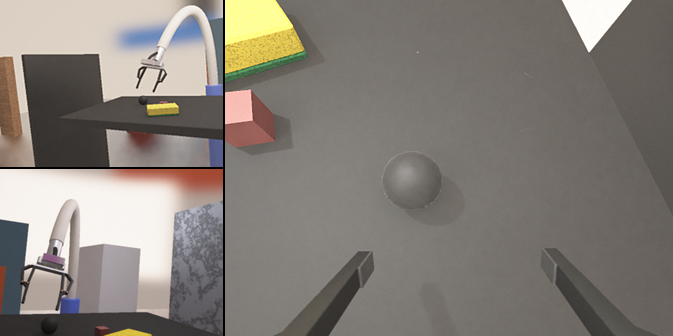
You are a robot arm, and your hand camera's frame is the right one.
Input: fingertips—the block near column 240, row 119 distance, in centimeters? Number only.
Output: 17.0
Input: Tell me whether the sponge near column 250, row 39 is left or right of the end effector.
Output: left
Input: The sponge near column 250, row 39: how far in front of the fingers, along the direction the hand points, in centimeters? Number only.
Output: 8.7
